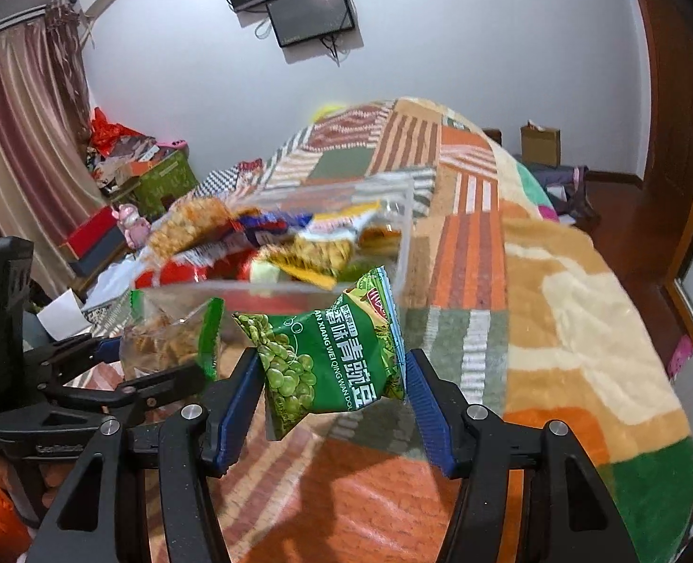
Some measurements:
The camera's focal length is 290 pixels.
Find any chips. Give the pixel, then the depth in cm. [170, 339], 14.7 cm
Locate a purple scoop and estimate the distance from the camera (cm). I don't see the purple scoop anywhere in the frame.
